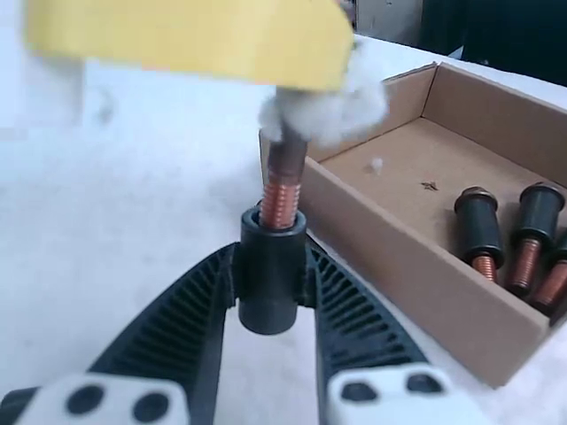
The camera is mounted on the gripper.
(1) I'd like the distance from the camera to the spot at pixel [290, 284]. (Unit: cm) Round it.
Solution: The spot at pixel [290, 284] is at a depth of 12 cm.
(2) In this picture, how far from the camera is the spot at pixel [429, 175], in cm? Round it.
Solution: From the viewpoint of this photo, the spot at pixel [429, 175] is 26 cm away.
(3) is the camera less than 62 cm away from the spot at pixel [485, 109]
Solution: yes
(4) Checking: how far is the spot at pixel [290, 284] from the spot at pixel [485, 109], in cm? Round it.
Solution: The Euclidean distance from the spot at pixel [290, 284] to the spot at pixel [485, 109] measures 22 cm.
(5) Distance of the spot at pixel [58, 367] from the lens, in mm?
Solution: The spot at pixel [58, 367] appears at a camera distance of 170 mm.
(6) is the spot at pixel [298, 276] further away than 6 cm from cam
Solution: yes
